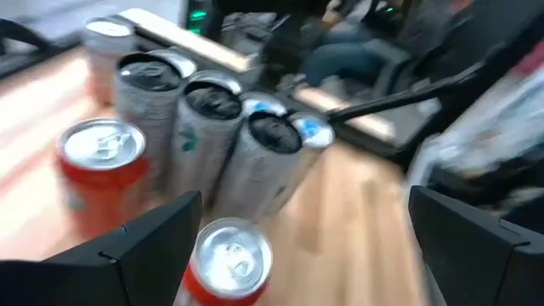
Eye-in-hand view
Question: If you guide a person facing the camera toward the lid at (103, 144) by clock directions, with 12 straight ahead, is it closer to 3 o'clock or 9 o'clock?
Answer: 3 o'clock

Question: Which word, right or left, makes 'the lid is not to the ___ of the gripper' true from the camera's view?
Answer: right

